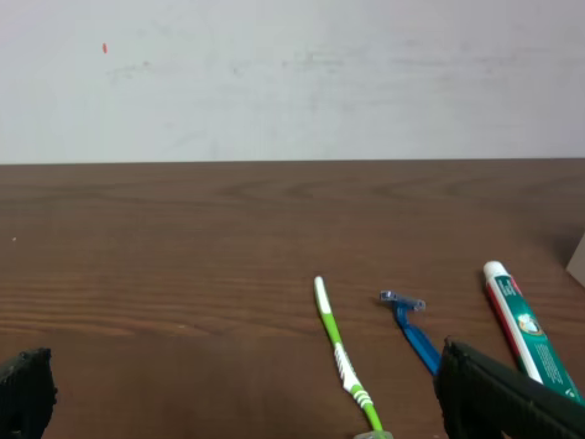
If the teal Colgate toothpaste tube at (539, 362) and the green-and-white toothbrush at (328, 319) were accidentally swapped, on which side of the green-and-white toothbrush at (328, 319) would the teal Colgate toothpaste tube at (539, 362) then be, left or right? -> Left
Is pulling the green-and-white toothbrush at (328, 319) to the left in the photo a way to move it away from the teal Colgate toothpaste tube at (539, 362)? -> Yes
